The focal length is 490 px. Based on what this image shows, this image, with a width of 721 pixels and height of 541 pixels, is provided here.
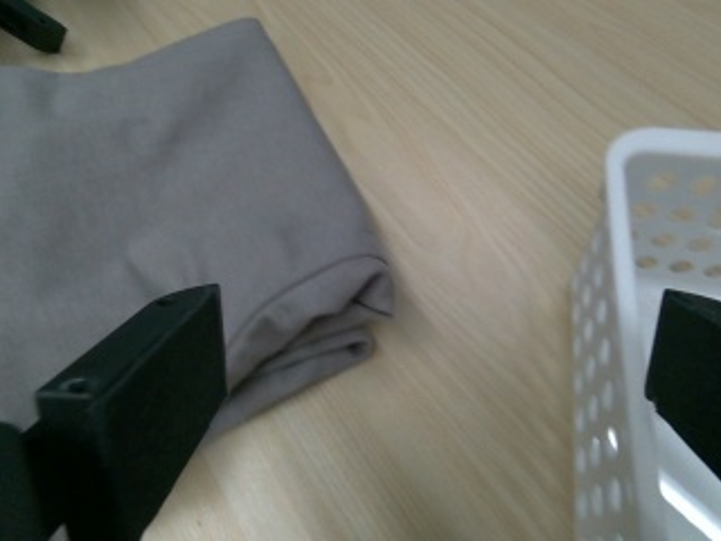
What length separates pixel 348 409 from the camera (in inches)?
7.61

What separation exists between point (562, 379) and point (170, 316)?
0.537 ft

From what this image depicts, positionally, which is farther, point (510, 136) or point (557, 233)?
point (510, 136)

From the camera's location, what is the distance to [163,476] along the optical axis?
70 mm

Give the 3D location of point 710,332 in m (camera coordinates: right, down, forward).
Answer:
(0.056, 0.010, 0.075)

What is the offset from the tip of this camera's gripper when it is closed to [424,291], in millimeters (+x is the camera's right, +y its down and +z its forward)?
(14, 3, 105)

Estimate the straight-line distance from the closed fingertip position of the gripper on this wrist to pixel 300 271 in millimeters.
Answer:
76

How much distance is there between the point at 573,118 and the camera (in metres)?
0.263

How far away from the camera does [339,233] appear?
193 millimetres

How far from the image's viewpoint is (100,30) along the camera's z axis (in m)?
0.328

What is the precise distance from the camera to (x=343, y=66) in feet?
0.972

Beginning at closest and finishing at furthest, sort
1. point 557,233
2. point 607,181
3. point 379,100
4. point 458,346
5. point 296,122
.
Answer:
point 607,181
point 458,346
point 557,233
point 296,122
point 379,100

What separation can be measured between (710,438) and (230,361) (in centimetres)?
14.3

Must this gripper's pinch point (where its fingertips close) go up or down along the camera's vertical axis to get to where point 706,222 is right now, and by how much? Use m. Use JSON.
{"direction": "up", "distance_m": 0.024}

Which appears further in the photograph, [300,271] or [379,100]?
[379,100]

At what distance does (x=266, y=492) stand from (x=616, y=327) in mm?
132

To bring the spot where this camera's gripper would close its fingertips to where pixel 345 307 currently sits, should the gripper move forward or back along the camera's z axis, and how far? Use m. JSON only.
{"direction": "forward", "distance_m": 0.074}

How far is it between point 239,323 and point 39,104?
0.544 feet

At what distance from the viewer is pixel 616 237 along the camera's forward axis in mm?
138

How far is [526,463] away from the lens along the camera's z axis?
0.179 meters

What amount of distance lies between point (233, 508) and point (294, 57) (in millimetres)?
250

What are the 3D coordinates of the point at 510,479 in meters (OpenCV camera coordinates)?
(0.055, 0.077, 0.177)

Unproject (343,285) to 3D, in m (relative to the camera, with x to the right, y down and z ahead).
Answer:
(-0.006, 0.005, 0.175)

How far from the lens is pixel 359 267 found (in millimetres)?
177

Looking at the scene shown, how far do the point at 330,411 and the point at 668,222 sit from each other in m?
0.148

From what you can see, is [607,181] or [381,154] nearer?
[607,181]

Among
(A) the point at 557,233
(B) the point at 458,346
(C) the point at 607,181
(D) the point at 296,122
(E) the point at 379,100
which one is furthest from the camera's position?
(E) the point at 379,100
